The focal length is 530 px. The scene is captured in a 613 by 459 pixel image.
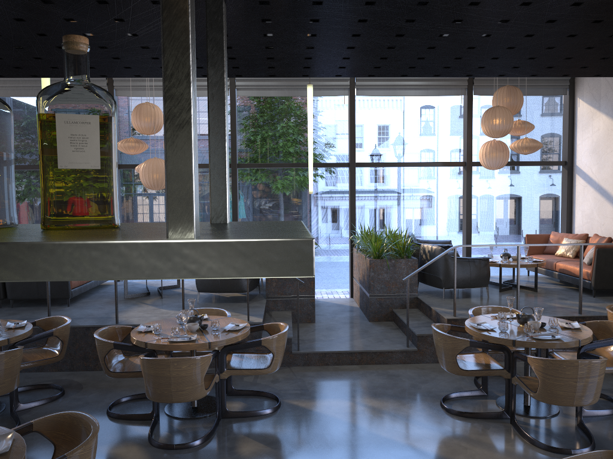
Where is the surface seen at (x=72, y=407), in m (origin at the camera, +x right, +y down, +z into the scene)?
(-2.23, 1.70, 5.06)

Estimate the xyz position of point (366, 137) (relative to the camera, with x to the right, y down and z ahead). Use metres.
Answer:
(2.99, -4.59, 26.34)

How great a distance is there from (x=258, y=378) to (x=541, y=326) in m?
2.93

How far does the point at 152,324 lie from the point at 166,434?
3.13ft

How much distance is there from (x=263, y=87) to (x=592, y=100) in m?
5.52

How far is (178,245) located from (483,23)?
0.77 meters

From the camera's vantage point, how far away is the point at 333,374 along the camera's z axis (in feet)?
19.4

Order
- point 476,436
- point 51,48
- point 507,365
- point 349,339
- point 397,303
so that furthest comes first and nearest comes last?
1. point 397,303
2. point 349,339
3. point 507,365
4. point 476,436
5. point 51,48

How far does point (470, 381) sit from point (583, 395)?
5.73ft

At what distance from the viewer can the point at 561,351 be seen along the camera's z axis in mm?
5239

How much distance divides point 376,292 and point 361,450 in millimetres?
3585

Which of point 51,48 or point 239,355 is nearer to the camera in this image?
point 51,48

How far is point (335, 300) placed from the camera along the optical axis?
9224 millimetres

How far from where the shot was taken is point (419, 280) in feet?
25.9

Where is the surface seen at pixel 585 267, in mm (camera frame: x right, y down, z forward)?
(4011, 546, 7625)

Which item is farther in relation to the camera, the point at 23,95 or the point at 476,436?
the point at 23,95

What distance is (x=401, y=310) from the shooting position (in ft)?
24.7

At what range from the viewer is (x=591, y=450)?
4072 millimetres

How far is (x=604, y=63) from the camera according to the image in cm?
131

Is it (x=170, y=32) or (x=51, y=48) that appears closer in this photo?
(x=170, y=32)

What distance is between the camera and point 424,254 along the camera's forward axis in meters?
7.67

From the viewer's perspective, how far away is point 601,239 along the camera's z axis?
8.00 meters

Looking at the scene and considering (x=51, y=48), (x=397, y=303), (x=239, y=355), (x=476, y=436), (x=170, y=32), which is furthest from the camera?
(x=397, y=303)
